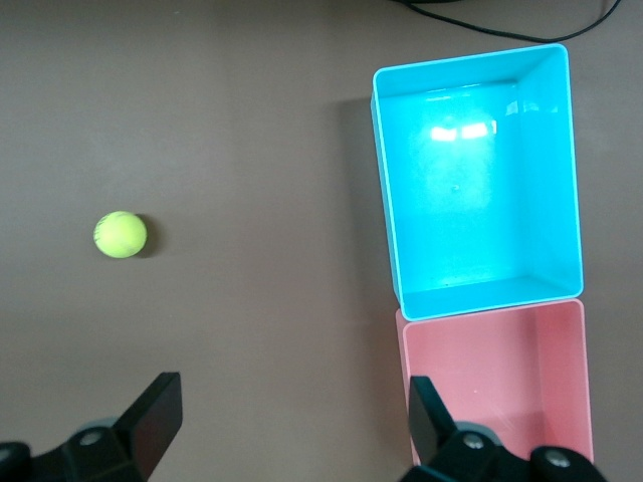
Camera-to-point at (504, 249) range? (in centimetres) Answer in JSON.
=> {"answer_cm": 60.0}
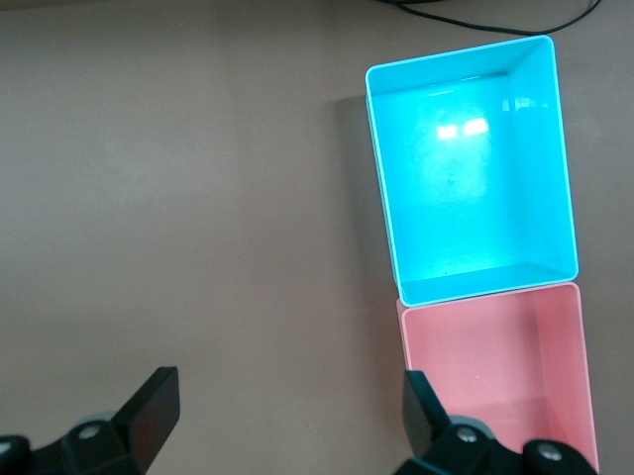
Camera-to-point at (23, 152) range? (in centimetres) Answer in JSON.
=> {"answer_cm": 61.3}
